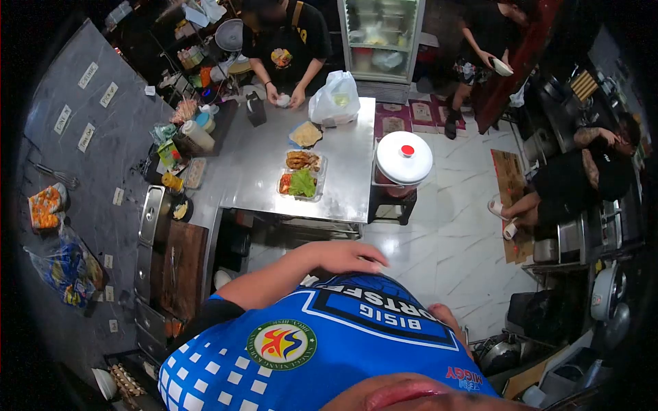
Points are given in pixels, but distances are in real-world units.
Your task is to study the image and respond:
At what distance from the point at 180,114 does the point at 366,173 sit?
1.122 metres

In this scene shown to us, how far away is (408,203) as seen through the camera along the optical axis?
1.172m

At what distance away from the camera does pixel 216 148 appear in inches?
38.21

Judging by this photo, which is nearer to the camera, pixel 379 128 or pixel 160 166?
pixel 160 166

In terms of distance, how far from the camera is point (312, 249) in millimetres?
440

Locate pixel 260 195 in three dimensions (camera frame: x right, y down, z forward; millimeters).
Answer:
(-338, -44, 890)

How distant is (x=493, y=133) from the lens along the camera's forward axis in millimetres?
1680

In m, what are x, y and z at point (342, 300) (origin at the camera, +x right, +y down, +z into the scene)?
(0.008, 0.137, 0.278)

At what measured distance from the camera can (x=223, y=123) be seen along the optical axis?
3.390ft

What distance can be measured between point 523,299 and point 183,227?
2.676 metres

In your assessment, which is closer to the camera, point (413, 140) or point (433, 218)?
point (413, 140)

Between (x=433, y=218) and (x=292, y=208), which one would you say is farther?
(x=433, y=218)

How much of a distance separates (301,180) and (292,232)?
0.900 m

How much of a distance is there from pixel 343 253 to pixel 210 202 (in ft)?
2.628

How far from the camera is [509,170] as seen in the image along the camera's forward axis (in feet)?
5.244

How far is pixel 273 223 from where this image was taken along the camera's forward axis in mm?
1540

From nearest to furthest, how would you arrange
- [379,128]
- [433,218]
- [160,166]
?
1. [160,166]
2. [433,218]
3. [379,128]

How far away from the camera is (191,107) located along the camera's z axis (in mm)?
918

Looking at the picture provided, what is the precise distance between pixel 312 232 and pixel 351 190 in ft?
2.884

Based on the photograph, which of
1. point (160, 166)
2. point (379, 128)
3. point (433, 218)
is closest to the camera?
point (160, 166)

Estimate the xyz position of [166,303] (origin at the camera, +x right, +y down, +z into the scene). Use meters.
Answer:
(-0.850, 0.493, 0.700)

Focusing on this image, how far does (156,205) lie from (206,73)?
6.298 feet

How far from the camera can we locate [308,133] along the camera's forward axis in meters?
0.939
